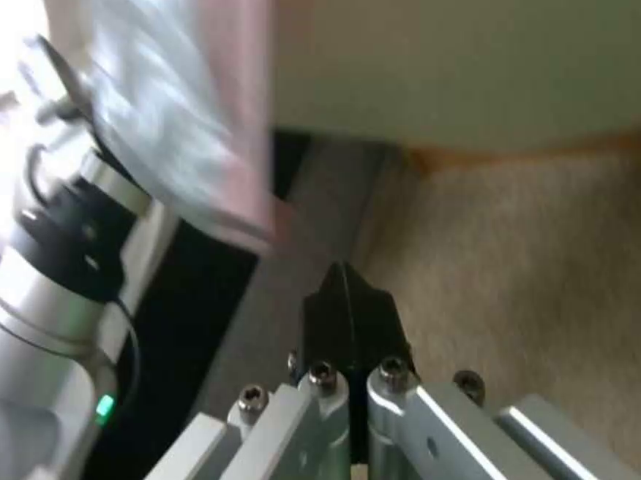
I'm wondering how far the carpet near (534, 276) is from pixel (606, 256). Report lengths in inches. 2.9 in
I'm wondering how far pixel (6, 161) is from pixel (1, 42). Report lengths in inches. 3.6 in
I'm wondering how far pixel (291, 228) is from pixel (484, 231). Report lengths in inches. 12.1 in
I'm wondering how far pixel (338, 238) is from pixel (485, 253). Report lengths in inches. 10.8 in
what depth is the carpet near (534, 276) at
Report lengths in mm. 447 mm
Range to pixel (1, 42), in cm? 36.2 cm
